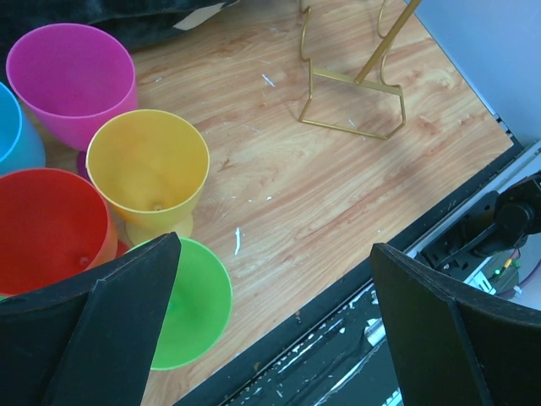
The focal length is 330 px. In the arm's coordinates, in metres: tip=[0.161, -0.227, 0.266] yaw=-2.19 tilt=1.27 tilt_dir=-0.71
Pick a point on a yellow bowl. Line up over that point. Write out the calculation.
Yellow bowl: pixel (147, 156)
Where the gripper would land: (212, 301)
Error right in the picture ~ -0.081 m
Error up in the picture ~ 0.113 m
Picture right, in the arm's axes = (cos(yaw), sin(yaw)) = (cos(-2.19), sin(-2.19)) = (-0.580, -0.814)
Picture up, in the arm's axes = (-sin(yaw), cos(yaw)) = (0.814, -0.580)
Move = error right * picture right + error up * picture up = -0.081 * (-0.580, -0.814) + 0.113 * (0.814, -0.580) = (0.139, 0.000) m
Target = tip + move = (0.161, -0.227) + (0.139, 0.000) = (0.300, -0.227) m
Length of the move = sqrt(0.139**2 + 0.000**2) = 0.139 m
Lined up before moving (within 0.02 m)? 0.139 >= 0.02, so no
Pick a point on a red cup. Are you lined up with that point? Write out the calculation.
Red cup: pixel (59, 230)
Where the gripper would land: (212, 301)
Error right in the picture ~ -0.141 m
Error up in the picture ~ 0.041 m
Picture right, in the arm's axes = (cos(yaw), sin(yaw)) = (cos(-2.19), sin(-2.19)) = (-0.580, -0.814)
Picture up, in the arm's axes = (-sin(yaw), cos(yaw)) = (0.814, -0.580)
Move = error right * picture right + error up * picture up = -0.141 * (-0.580, -0.814) + 0.041 * (0.814, -0.580) = (0.115, 0.091) m
Target = tip + move = (0.161, -0.227) + (0.115, 0.091) = (0.276, -0.136) m
Length of the move = sqrt(0.115**2 + 0.091**2) = 0.147 m
Lined up (within 0.02 m)? 0.147 >= 0.02, so no
